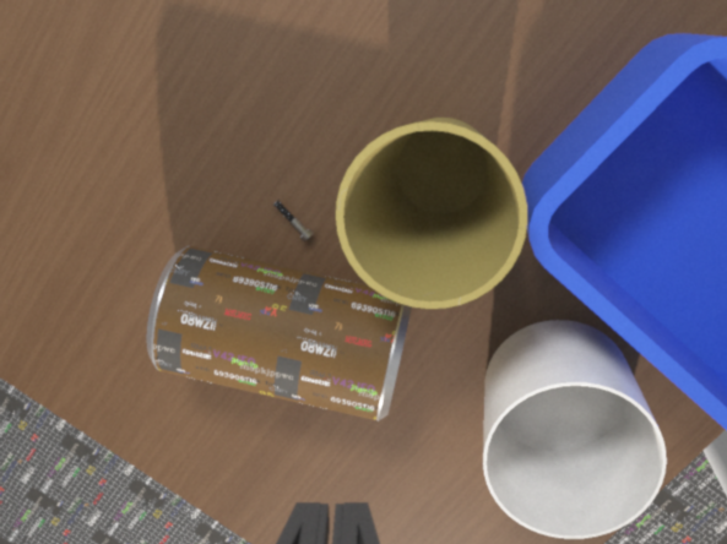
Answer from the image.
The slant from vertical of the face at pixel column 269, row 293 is 35 degrees.
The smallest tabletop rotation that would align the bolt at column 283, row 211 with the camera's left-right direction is 47 degrees.
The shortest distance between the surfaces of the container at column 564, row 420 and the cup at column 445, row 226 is 6.2 cm.
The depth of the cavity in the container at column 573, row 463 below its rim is 7.5 cm.
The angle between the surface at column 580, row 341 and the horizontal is 89 degrees.
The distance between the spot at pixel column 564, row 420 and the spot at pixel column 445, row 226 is 13.4 cm.
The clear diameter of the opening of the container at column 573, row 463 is 7.9 cm.
